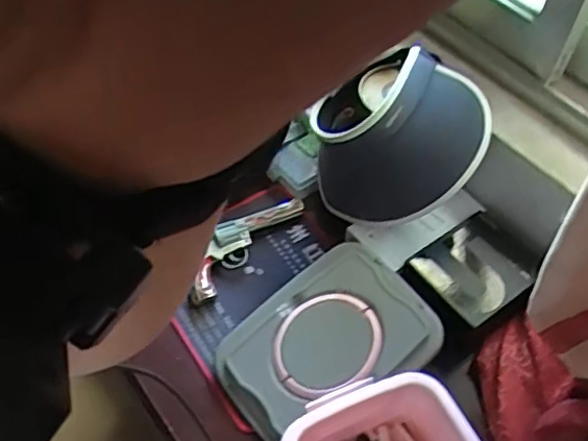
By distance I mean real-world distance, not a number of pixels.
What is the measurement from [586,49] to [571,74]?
1.38 inches

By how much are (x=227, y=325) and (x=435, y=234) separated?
296mm

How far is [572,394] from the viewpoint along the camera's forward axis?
0.677 meters

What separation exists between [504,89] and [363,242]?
10.28 inches

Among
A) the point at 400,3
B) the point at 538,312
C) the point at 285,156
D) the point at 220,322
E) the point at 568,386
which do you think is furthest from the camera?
the point at 285,156

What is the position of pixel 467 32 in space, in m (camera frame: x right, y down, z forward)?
(0.209, -0.226, 0.751)

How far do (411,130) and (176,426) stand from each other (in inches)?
17.37

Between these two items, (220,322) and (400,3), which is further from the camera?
(220,322)

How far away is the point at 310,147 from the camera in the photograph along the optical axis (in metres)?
0.924

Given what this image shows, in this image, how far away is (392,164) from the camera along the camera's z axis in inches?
29.21

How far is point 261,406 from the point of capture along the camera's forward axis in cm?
71.6

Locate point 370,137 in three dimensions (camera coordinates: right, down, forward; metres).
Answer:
(0.090, -0.098, 0.728)

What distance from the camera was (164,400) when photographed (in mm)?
713

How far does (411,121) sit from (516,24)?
0.172 meters

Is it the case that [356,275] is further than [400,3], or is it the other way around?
[356,275]

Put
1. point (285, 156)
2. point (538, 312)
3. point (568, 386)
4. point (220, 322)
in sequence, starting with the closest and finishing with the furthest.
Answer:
point (538, 312), point (568, 386), point (220, 322), point (285, 156)

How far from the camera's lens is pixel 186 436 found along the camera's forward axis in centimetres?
71.7

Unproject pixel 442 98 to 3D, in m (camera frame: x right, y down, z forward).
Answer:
(0.178, -0.147, 0.747)

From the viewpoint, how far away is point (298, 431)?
60.2 centimetres

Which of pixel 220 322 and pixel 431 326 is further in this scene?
pixel 220 322

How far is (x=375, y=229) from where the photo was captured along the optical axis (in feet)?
2.648

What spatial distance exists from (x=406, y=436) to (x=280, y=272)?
0.900ft

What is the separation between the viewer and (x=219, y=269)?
0.830 meters
